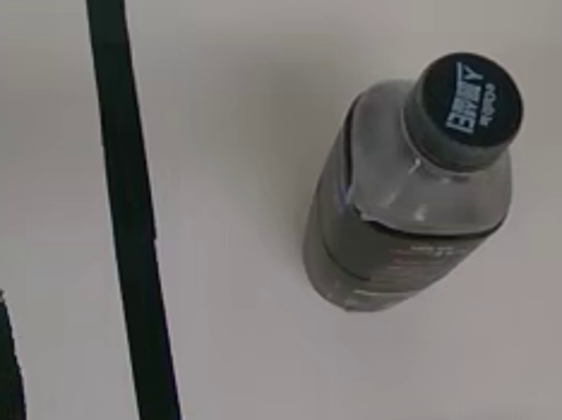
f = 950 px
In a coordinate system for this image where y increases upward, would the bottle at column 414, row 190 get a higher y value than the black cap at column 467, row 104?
No.
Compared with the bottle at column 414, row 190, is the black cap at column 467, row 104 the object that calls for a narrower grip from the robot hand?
Yes.
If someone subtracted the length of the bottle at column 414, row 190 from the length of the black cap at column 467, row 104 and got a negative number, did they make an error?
No.
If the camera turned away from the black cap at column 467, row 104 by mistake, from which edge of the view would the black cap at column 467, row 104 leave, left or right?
Right.
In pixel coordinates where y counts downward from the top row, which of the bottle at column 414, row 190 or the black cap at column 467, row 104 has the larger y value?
The bottle.
